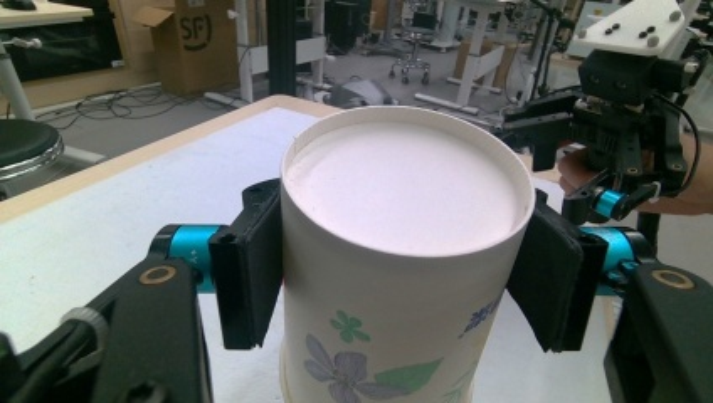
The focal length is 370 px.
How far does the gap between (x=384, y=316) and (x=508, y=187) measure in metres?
0.044

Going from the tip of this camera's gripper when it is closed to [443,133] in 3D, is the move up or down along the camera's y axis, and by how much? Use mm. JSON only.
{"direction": "up", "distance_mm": 28}

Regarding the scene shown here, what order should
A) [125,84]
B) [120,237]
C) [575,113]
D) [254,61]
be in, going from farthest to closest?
[125,84], [254,61], [120,237], [575,113]

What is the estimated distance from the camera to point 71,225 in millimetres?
334

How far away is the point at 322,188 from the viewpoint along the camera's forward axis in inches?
3.32

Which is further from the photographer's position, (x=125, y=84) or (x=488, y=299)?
(x=125, y=84)

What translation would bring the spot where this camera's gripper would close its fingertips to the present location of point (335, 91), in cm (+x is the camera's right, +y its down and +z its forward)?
(-13.5, -65.4, 202.9)

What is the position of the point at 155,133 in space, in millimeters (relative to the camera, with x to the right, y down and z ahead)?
(-1092, -370, 1970)

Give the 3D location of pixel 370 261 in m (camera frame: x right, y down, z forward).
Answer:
(0.003, 0.011, 0.070)

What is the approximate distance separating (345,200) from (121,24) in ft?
9.690

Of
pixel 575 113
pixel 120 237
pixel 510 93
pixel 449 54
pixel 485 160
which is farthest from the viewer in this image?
pixel 449 54

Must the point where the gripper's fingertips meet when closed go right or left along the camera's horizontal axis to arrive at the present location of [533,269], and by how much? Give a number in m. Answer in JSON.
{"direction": "right", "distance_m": 0.033}

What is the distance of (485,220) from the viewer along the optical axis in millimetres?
79

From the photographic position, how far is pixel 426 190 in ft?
0.284

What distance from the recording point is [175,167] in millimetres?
439

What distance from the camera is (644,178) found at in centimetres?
22.0

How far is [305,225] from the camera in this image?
7.7cm

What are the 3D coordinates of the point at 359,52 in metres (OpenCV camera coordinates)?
(0.024, -1.694, 4.147)

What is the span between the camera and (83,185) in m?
0.404

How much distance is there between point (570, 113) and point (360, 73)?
3295 mm

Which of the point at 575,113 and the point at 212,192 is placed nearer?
the point at 575,113

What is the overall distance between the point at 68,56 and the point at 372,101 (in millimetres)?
1866

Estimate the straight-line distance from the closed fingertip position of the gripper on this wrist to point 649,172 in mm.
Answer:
204

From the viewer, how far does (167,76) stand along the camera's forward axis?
2.442 m

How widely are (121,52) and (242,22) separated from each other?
0.998 meters

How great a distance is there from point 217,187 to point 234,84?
2.555 meters

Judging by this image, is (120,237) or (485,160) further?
(120,237)
